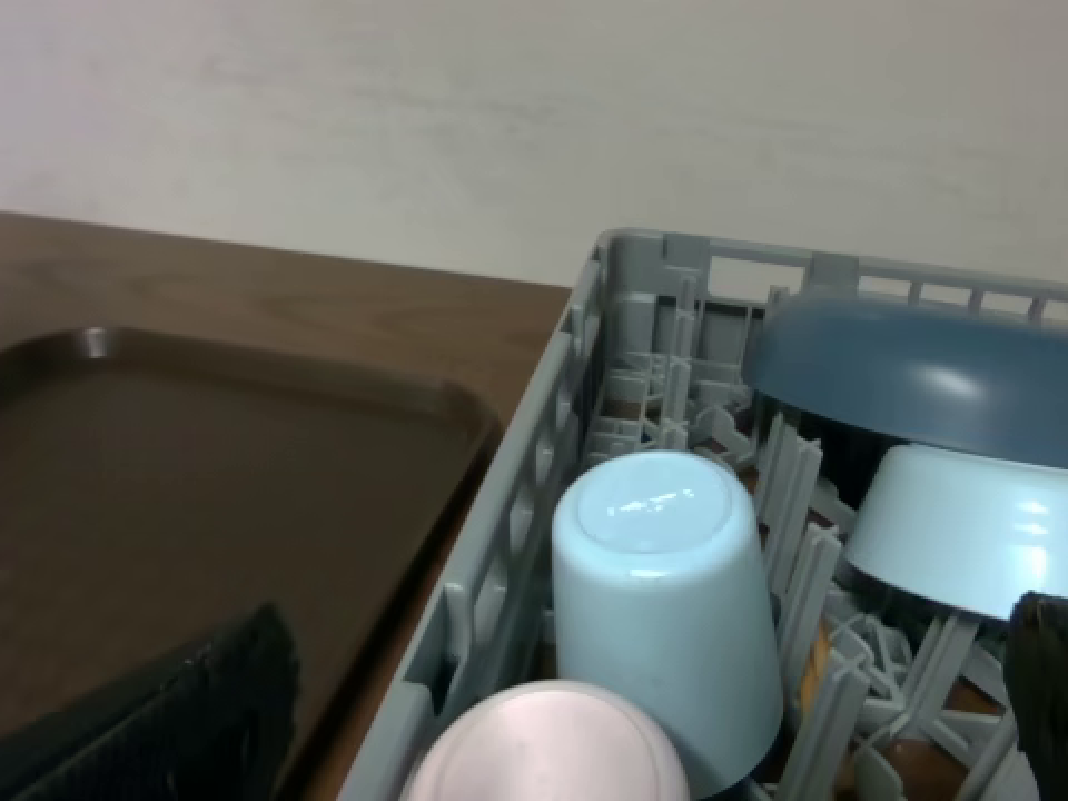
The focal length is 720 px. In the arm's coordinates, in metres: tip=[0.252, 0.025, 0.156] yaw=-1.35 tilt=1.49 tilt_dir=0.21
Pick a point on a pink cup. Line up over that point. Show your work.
Pink cup: at (541, 746)
Spot straight below the gripper: below the picture
Error right in the picture ~ -0.015 m
Error up in the picture ~ 0.025 m
Picture right, in the arm's axes = (cos(yaw), sin(yaw)) = (cos(-1.35), sin(-1.35)) = (0.219, -0.976)
Picture up, in the arm's axes = (-sin(yaw), cos(yaw)) = (0.976, 0.219)
Move = error right * picture right + error up * picture up = -0.015 * (0.219, -0.976) + 0.025 * (0.976, 0.219) = (0.021, 0.020) m
Target = tip + move = (0.252, 0.025) + (0.021, 0.020) = (0.273, 0.045) m
Length of the move = sqrt(0.021**2 + 0.020**2) = 0.029 m
Already lined up (within 0.02 m)? 0.029 >= 0.02, so no
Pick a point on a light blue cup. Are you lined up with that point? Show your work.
Light blue cup: at (664, 581)
Spot straight below the gripper: below the picture
Error right in the picture ~ 0.011 m
Error up in the picture ~ 0.065 m
Picture right, in the arm's axes = (cos(yaw), sin(yaw)) = (cos(-1.35), sin(-1.35)) = (0.219, -0.976)
Picture up, in the arm's axes = (-sin(yaw), cos(yaw)) = (0.976, 0.219)
Move = error right * picture right + error up * picture up = 0.011 * (0.219, -0.976) + 0.065 * (0.976, 0.219) = (0.066, 0.003) m
Target = tip + move = (0.252, 0.025) + (0.066, 0.003) = (0.318, 0.028) m
Length of the move = sqrt(0.066**2 + 0.003**2) = 0.066 m
Lined up (within 0.02 m)? 0.066 >= 0.02, so no
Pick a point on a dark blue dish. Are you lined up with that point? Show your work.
Dark blue dish: at (953, 381)
Spot straight below the gripper: below the picture
Error right in the picture ~ 0.125 m
Error up in the picture ~ 0.180 m
Picture right, in the arm's axes = (cos(yaw), sin(yaw)) = (cos(-1.35), sin(-1.35)) = (0.219, -0.976)
Picture up, in the arm's axes = (-sin(yaw), cos(yaw)) = (0.976, 0.219)
Move = error right * picture right + error up * picture up = 0.125 * (0.219, -0.976) + 0.180 * (0.976, 0.219) = (0.203, -0.083) m
Target = tip + move = (0.252, 0.025) + (0.203, -0.083) = (0.455, -0.058) m
Length of the move = sqrt(0.203**2 + (-0.083)**2) = 0.219 m
Lined up (within 0.02 m)? 0.219 >= 0.02, so no
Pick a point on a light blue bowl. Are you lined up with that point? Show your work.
Light blue bowl: at (1022, 535)
Spot straight below the gripper: below the picture
Error right in the picture ~ 0.128 m
Error up in the picture ~ 0.114 m
Picture right, in the arm's axes = (cos(yaw), sin(yaw)) = (cos(-1.35), sin(-1.35)) = (0.219, -0.976)
Picture up, in the arm's axes = (-sin(yaw), cos(yaw)) = (0.976, 0.219)
Move = error right * picture right + error up * picture up = 0.128 * (0.219, -0.976) + 0.114 * (0.976, 0.219) = (0.139, -0.100) m
Target = tip + move = (0.252, 0.025) + (0.139, -0.100) = (0.391, -0.075) m
Length of the move = sqrt(0.139**2 + (-0.100)**2) = 0.171 m
Lined up (within 0.02 m)? 0.171 >= 0.02, so no
